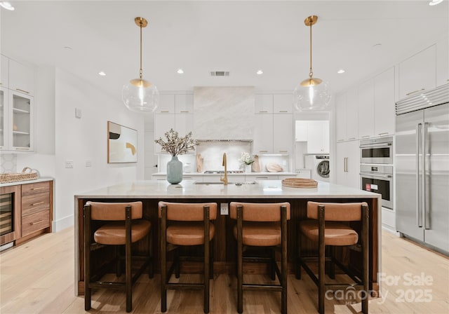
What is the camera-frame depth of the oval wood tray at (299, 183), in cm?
227.3
